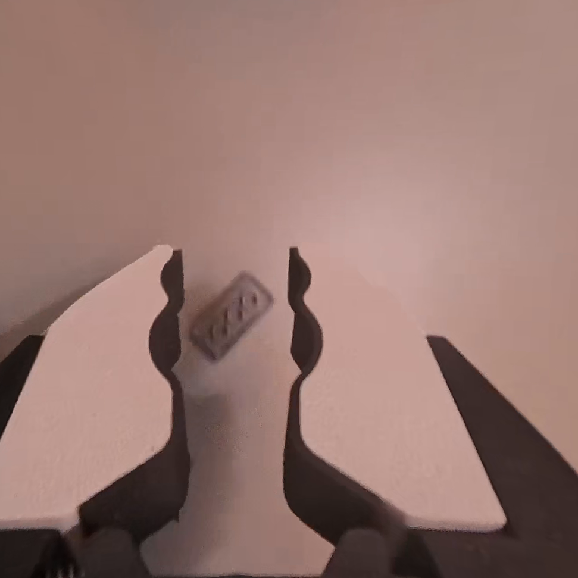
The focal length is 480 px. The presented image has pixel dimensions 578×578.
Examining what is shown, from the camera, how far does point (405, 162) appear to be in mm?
209

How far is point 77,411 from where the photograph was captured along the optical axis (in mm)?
75

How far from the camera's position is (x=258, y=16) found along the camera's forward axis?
193mm

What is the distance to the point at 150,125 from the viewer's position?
176mm

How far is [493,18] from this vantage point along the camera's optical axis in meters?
0.227

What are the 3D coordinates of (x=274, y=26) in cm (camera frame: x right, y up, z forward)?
(-0.7, 10.7, 19.5)

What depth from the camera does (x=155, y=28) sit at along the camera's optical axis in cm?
17.9

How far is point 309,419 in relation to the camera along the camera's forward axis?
0.078 m

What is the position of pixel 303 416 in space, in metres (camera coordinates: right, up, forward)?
(0.002, -0.020, 0.078)

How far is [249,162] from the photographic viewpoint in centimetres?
18.8

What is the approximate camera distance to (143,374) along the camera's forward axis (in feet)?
0.271

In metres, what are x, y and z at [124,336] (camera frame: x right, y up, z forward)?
(-0.033, -0.009, 0.090)
